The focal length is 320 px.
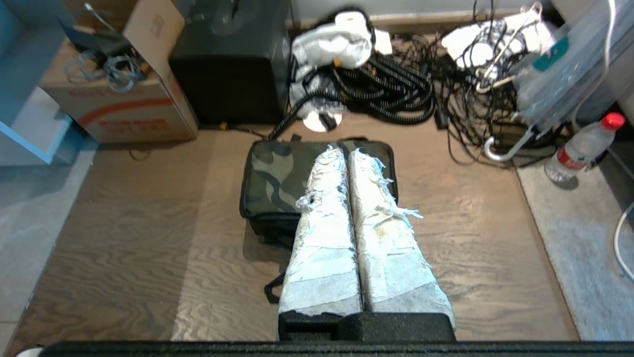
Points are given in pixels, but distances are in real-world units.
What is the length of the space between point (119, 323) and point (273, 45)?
2.386ft

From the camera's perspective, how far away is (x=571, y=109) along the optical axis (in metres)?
0.692

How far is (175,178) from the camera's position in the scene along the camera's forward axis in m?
0.889

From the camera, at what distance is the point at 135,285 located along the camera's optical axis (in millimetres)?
745

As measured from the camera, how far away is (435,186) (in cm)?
82.6

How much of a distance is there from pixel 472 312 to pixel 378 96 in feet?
1.973

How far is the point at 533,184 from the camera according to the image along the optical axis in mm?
806

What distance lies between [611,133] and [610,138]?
13 millimetres

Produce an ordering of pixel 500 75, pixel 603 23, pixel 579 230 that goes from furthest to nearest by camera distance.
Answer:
1. pixel 500 75
2. pixel 579 230
3. pixel 603 23

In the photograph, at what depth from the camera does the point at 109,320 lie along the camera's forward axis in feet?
2.327

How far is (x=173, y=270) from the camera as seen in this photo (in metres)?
0.757

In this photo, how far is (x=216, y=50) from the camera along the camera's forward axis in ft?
2.494

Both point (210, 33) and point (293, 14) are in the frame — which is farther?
point (293, 14)

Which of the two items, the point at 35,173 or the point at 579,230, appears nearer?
the point at 579,230

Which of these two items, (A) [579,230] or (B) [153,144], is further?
(B) [153,144]

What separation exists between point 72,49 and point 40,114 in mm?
208

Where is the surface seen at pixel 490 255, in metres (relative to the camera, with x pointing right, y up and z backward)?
(0.392, -0.165, -0.727)

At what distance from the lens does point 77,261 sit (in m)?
0.783

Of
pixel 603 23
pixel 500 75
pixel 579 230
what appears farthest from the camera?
pixel 500 75

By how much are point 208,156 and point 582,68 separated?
90.0cm

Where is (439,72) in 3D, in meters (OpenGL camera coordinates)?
(0.382, 0.349, -1.004)

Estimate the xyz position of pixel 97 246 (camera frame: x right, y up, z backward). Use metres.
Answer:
(-0.555, -0.158, -0.801)

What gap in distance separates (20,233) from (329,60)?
0.953 m
